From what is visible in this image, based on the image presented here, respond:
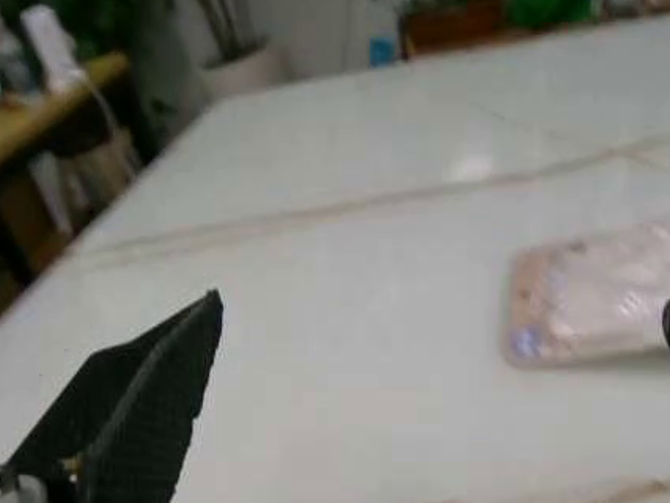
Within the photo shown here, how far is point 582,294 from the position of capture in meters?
0.361

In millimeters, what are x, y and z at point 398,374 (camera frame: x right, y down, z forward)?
(46, 67, 364)

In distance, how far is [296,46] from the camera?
2664mm

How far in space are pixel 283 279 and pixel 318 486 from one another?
0.208m

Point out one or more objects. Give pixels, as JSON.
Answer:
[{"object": "clear plastic wrapper", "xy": [658, 293]}]

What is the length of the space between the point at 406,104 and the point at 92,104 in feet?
4.052

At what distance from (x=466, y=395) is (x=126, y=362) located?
0.273 metres

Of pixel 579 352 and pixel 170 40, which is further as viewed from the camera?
pixel 170 40

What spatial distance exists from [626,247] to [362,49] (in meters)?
2.267

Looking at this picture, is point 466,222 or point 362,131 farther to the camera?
point 362,131

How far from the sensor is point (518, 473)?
0.278 meters

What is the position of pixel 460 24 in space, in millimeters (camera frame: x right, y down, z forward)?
(488, -664, 1980)

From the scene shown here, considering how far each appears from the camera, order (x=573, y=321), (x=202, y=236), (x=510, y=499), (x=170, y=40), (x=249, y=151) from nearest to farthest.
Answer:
(x=510, y=499), (x=573, y=321), (x=202, y=236), (x=249, y=151), (x=170, y=40)

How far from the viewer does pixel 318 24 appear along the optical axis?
2575 millimetres

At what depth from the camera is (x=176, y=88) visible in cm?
302.5

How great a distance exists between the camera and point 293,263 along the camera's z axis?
20.36 inches

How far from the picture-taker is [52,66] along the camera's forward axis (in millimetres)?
1561

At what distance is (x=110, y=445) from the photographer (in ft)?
0.256
